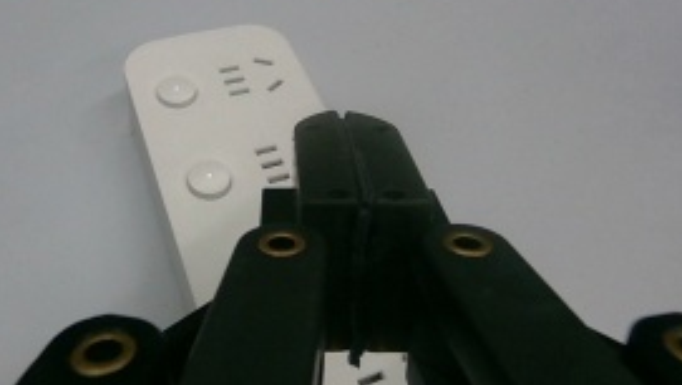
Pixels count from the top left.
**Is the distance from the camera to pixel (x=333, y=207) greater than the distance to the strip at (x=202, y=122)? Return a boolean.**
false

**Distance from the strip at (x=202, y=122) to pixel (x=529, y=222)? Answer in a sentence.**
Measured point to point, pixel (x=529, y=222) and the strip at (x=202, y=122) are 0.137m apart.

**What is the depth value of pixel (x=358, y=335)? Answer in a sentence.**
Relative to the camera, pixel (x=358, y=335) sits at a depth of 0.087m.

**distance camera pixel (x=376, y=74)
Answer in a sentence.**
The distance between the lens and pixel (x=376, y=74) is 0.269m.

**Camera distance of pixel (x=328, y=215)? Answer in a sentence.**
The depth of pixel (x=328, y=215) is 0.083m.

